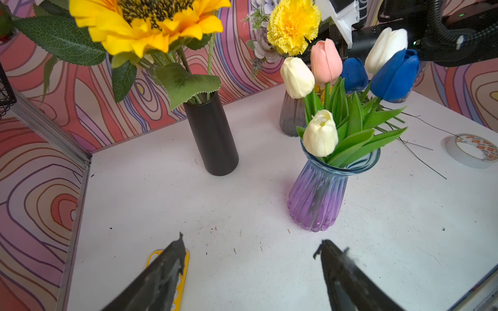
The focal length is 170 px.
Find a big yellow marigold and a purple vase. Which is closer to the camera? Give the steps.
Big yellow marigold: at (296, 16), depth ~ 21.4 cm
Purple vase: at (317, 192), depth ~ 28.5 cm
Compare the depths: 21.4 < 28.5
Closer: big yellow marigold
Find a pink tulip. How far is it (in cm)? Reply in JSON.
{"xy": [325, 58], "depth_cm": 19.7}
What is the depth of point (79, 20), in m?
0.096
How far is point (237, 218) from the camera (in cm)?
40.3
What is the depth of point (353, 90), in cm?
24.4
